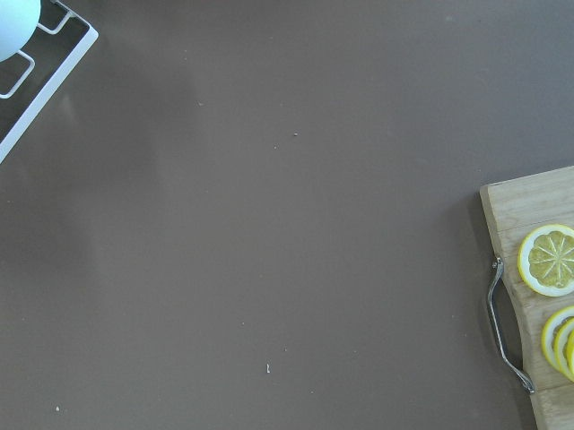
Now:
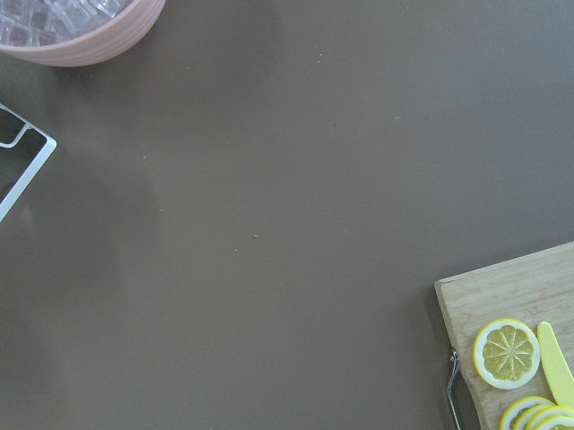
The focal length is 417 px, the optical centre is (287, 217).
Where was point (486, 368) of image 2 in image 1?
[531, 273]
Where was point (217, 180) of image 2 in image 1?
[259, 76]
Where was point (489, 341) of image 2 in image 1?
[536, 246]
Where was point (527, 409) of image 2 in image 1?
[572, 318]
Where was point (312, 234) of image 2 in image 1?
[354, 134]
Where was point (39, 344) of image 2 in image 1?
[75, 232]
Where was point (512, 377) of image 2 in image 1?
[558, 284]
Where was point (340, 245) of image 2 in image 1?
[383, 147]
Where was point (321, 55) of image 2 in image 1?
out of view
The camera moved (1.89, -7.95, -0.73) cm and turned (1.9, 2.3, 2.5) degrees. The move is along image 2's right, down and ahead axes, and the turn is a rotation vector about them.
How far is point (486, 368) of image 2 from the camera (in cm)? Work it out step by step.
In image 1: (531, 273)
Lens distortion: small
With the camera's turn undone = (531, 273) rotated by (-1.9, -2.3, -2.5) degrees = (513, 276)
Parallax in y = 276 − 368 = -92 px
Pixels from centre = 276 − 217 = 59 px
Depth = (focal length × move down − pixels from centre × move ahead) / parallax = (417 × (-7.95) − 59 × (-0.73)) / (-92) = (-3315.15 − (-43.07)) / (-92) = -3272.08 / (-92) = 35.6 cm
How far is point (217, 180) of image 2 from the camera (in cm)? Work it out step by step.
In image 1: (259, 76)
Lens distortion: small
With the camera's turn undone = (259, 76) rotated by (-1.9, -2.3, -2.5) degrees = (237, 92)
Parallax in y = 92 − 180 = -88 px
Pixels from centre = 92 − 217 = -125 px
Depth = (focal length × move down − pixels from centre × move ahead) / parallax = (417 × (-7.95) − (-125) × (-0.73)) / (-88) = (-3315.15 − 91.25) / (-88) = -3406.4 / (-88) = 38.7 cm
